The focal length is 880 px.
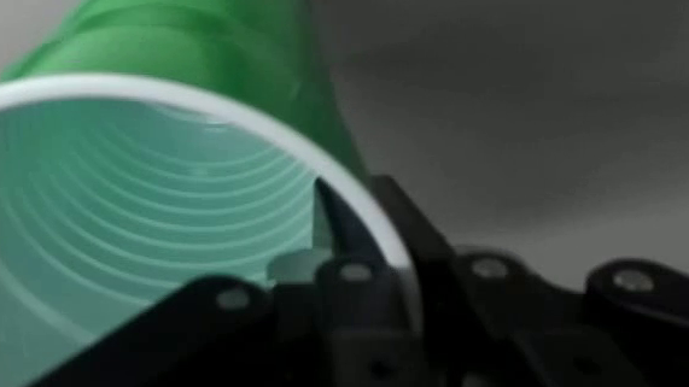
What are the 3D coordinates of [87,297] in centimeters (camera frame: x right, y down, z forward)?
(-5.6, 2.3, 18.7)

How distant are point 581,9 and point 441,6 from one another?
0.042 m

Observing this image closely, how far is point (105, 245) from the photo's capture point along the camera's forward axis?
0.197m

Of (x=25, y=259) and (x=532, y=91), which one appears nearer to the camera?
(x=25, y=259)

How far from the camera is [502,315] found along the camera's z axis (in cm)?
12.1

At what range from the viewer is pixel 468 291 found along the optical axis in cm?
12.6

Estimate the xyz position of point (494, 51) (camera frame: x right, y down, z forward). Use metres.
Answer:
(0.047, -0.046, 0.292)

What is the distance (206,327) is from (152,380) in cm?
1.2

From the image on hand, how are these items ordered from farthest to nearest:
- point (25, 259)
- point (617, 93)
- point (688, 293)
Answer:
1. point (617, 93)
2. point (25, 259)
3. point (688, 293)

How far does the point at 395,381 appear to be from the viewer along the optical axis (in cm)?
9.7

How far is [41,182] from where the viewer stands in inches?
7.41

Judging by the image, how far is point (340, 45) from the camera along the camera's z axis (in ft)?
0.958

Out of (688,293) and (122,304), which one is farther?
(122,304)

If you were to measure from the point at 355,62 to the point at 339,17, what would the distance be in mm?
17

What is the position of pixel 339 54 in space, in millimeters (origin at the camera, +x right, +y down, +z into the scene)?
(-2, -46, 293)

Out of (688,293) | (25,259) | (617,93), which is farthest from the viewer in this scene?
(617,93)

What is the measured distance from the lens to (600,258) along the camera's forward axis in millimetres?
334

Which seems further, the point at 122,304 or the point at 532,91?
the point at 532,91

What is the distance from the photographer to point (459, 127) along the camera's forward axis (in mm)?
307

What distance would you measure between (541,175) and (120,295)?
0.172 meters

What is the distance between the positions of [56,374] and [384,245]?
54 millimetres

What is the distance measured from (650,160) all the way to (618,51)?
4.2 cm

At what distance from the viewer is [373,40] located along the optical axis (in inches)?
11.44
